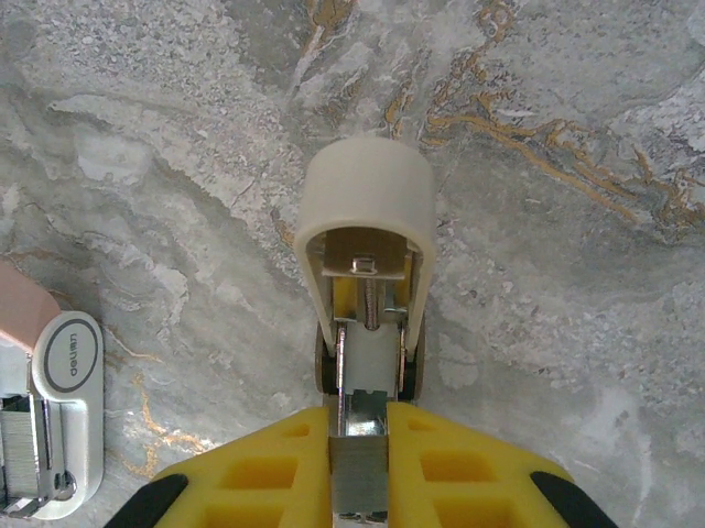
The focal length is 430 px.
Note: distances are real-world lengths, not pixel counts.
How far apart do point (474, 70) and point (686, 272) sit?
0.277 ft

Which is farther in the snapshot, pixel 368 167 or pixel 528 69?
pixel 528 69

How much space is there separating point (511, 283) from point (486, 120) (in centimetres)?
4.9

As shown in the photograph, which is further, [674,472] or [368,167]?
[674,472]

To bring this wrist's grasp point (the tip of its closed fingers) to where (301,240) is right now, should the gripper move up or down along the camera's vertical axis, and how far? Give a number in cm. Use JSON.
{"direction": "up", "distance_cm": 3.9}

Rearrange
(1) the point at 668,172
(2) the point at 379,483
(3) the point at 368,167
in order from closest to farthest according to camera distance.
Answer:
1. (3) the point at 368,167
2. (2) the point at 379,483
3. (1) the point at 668,172

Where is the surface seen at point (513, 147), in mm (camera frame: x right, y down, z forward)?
(47, -34, 125)

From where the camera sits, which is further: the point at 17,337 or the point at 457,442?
the point at 17,337

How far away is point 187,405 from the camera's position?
13.6cm

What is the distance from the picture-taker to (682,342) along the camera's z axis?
12.3 centimetres

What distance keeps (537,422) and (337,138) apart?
0.10 meters

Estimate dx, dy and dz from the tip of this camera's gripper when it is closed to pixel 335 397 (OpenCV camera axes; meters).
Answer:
(-0.006, 0.000, 0.021)

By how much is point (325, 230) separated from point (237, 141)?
8.6cm

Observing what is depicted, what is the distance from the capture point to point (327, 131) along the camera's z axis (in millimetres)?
130

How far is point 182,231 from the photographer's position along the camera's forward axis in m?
0.14

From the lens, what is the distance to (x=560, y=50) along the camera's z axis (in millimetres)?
123

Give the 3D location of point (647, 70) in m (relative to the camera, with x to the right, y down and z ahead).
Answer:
(0.084, -0.055, 0.122)

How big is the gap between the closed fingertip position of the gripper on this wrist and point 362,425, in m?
0.02

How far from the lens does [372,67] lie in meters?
0.13

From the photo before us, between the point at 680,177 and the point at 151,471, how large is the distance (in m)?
0.18

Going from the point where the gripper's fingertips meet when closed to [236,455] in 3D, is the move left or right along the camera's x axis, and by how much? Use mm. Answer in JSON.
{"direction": "left", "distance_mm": 20}

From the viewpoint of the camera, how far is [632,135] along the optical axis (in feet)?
0.40

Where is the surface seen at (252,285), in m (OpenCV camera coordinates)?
(-0.031, 0.006, 0.133)

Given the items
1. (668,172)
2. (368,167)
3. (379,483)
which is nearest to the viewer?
(368,167)

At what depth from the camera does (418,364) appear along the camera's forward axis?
109 mm

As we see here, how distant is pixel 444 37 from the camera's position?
0.13 metres
